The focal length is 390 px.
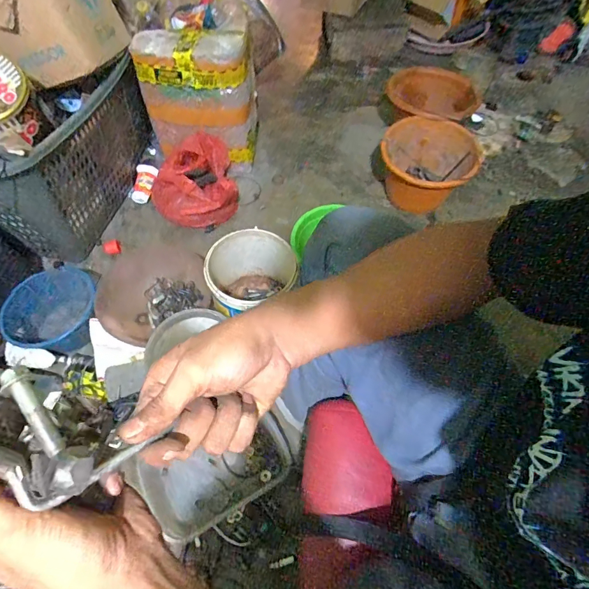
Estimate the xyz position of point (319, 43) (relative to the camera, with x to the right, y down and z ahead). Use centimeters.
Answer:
(8.2, -82.0, 127.2)

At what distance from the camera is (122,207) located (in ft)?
3.451

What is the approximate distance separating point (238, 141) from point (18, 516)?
98.5 centimetres

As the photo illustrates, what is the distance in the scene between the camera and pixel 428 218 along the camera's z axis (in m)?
1.101

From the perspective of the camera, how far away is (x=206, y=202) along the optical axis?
953mm

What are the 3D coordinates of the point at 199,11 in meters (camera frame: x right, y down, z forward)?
(-0.210, -0.629, 0.867)

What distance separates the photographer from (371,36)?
1.341 metres

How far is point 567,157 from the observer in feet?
3.900

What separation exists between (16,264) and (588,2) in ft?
6.890

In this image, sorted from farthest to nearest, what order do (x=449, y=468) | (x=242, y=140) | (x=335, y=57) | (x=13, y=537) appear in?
(x=335, y=57) → (x=242, y=140) → (x=449, y=468) → (x=13, y=537)

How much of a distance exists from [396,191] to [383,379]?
720mm

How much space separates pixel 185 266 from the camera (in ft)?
3.066

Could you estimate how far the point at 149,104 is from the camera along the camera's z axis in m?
0.949

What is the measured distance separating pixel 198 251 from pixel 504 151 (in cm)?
98.2

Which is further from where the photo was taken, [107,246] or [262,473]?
[107,246]

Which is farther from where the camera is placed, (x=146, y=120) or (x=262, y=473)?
(x=146, y=120)

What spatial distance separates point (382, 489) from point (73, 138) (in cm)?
88.0

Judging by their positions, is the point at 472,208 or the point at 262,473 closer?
the point at 262,473

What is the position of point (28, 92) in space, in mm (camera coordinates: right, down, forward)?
(-457, -347, 671)

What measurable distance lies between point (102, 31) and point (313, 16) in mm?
685

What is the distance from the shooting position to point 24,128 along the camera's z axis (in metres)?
0.691

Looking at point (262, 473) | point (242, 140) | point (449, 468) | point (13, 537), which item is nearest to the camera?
point (13, 537)

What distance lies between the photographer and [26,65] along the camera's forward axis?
2.499 feet
